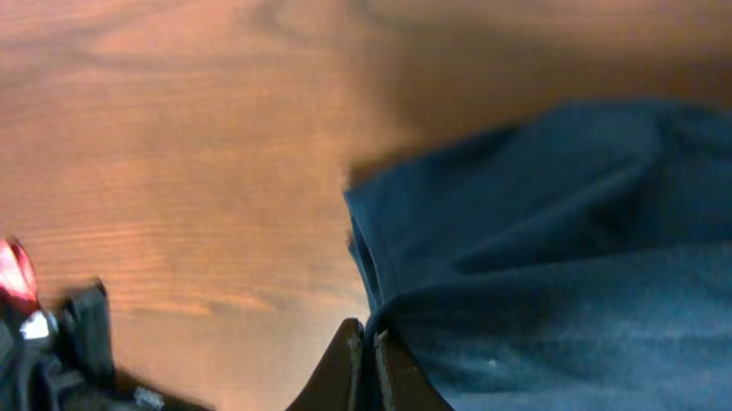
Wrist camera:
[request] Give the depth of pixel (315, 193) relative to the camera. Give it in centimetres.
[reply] 31.9
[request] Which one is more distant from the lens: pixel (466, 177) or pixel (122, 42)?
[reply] pixel (122, 42)
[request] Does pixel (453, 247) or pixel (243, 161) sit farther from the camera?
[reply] pixel (243, 161)
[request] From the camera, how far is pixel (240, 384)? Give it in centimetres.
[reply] 32.5
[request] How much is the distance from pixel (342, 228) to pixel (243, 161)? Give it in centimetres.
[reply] 10.8
